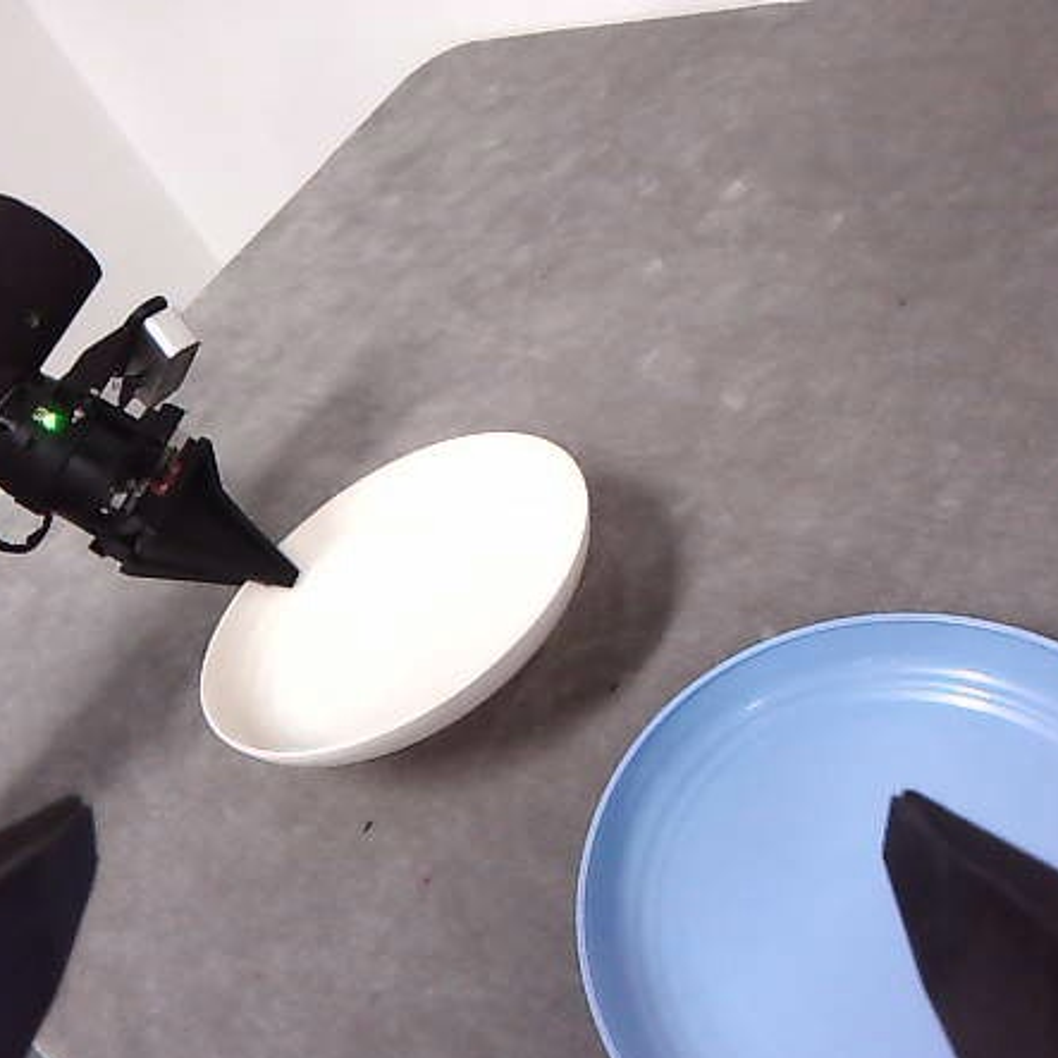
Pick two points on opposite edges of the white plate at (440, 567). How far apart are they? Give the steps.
Actual span ~ 19.0 cm
Edges: (235, 747), (570, 459)
Apparent span = sqrt((570 - 235)**2 + (747 - 459)**2) = 442 px
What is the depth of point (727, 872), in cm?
37.2
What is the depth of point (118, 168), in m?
1.411
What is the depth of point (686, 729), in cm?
39.6
